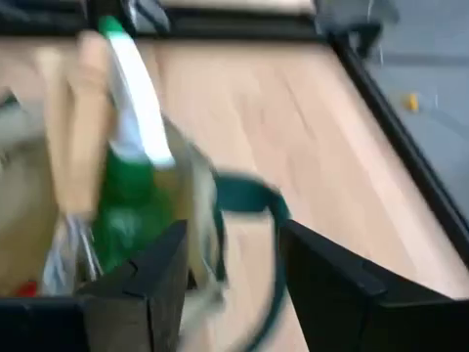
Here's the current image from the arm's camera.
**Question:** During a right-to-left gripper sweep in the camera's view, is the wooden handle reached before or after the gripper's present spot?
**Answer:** after

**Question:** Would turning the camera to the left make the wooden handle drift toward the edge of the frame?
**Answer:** no

